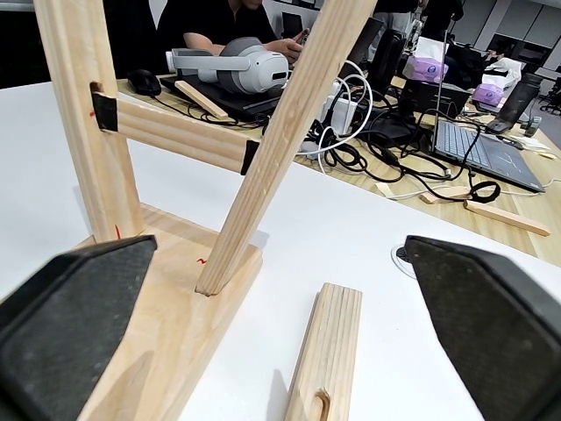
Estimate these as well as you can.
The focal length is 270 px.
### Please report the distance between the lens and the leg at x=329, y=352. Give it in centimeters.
19.0 centimeters

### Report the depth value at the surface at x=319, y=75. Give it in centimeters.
12.9 centimeters

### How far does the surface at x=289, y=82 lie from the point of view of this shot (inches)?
5.3 inches

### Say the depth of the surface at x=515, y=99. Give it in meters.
0.960 meters

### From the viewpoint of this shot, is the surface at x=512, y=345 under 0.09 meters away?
yes

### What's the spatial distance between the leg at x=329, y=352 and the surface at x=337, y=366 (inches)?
0.4 inches

